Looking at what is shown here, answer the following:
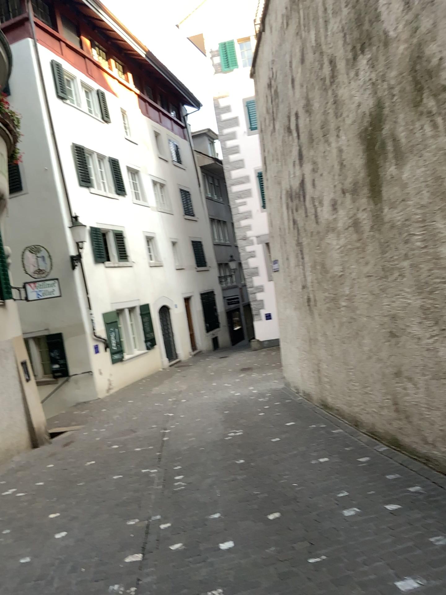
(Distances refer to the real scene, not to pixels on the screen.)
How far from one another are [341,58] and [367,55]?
0.73m

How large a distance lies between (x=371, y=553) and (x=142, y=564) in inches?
58.0

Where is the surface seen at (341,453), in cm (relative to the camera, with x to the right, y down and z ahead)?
(115, 156, 477)

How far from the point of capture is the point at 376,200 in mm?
4098

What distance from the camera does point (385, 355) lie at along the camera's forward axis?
4.30 meters

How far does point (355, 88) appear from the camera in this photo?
4.34 metres

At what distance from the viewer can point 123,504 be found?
455cm

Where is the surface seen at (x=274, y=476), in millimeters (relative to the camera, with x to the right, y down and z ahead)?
(474, 1685, 4496)

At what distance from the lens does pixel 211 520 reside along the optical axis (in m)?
3.74

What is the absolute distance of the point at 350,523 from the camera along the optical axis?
125 inches

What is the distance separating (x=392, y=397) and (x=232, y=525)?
5.72 feet

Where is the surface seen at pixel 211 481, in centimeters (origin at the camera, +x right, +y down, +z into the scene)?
(-10, 181, 472)

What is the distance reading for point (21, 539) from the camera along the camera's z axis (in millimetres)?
4027

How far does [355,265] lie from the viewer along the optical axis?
191 inches

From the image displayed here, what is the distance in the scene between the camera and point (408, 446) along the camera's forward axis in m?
4.04

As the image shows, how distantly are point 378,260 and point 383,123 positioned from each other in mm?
1123
